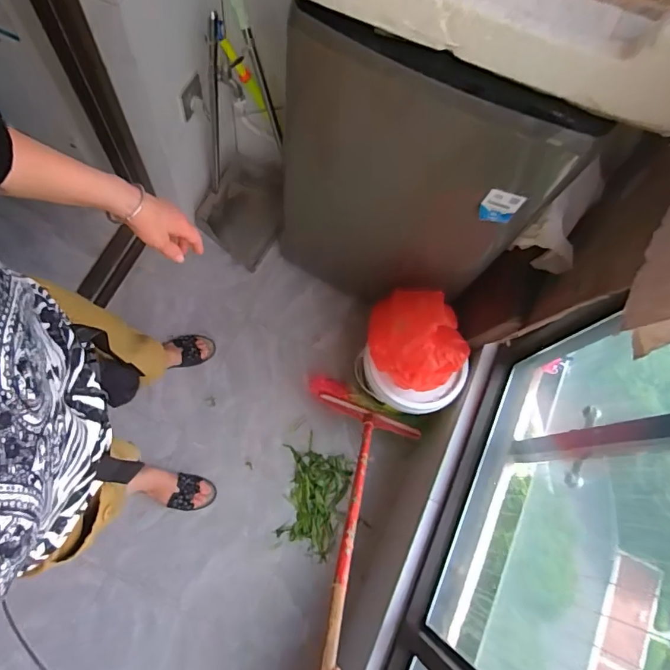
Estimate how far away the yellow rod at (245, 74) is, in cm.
124.4
